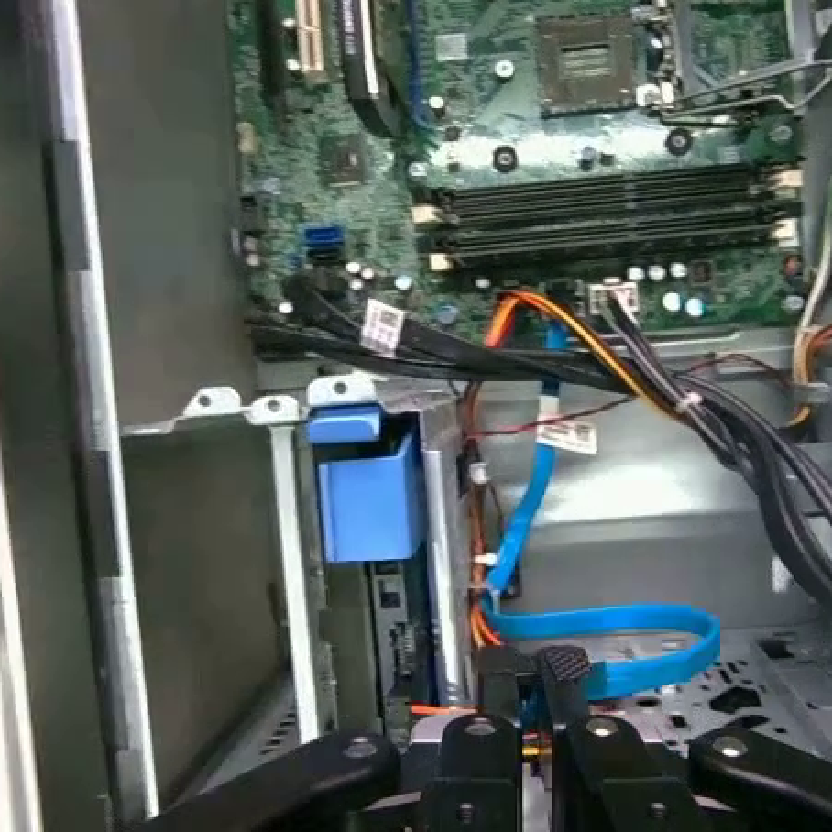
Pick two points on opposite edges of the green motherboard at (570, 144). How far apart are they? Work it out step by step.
Physical size ≈ 24.4 cm
Edges: (239, 144), (798, 144)
Apparent size = 798 - 239 = 559 px
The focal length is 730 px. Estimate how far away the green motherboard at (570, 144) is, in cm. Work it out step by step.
Distance = focal length * physical size / apparent size = 730 * 24.4 / 559 = 31.9 cm
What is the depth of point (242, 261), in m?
0.320
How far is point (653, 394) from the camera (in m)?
0.264
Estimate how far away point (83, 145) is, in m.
0.178
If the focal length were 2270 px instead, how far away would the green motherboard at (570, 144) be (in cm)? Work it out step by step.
Distance = focal length * physical size / apparent size = 2270 * 24.4 / 559 = 99.1 cm
